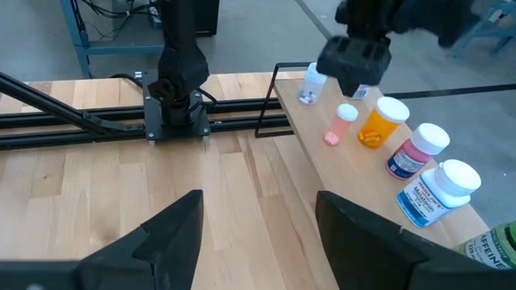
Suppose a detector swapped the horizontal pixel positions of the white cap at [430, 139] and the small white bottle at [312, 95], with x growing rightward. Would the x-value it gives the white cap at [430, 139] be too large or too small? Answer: Too small.
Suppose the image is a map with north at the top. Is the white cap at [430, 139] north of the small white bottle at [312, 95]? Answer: No.
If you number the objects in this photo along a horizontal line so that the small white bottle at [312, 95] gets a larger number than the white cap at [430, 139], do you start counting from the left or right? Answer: Right.
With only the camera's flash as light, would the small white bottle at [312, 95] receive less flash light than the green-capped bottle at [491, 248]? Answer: Yes.
